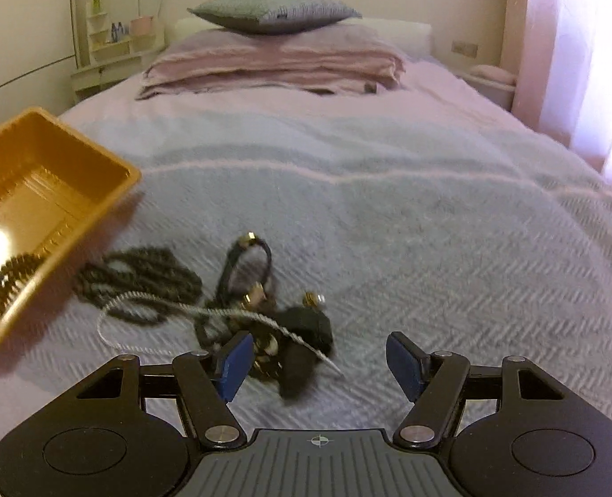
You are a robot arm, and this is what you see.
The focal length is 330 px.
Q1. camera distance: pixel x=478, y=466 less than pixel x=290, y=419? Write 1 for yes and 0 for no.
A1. 1

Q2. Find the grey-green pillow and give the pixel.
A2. x=271, y=12

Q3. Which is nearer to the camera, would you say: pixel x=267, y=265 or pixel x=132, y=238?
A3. pixel x=267, y=265

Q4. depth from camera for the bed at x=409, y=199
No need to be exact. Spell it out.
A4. thirty-three centimetres

